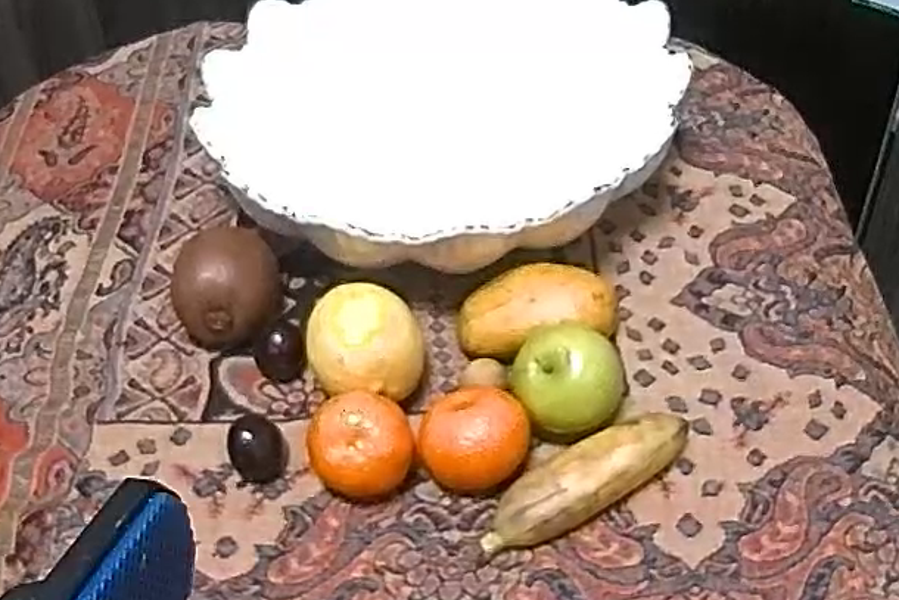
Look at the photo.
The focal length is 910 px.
nearer item, the white scalloped bowl located at column 569, row 72 vs the banana located at column 587, row 478:
the banana
grip width for the yellow round fruit located at column 366, row 338:
5.4 cm
depth at the brown kiwi located at column 226, row 271:
42.3 cm
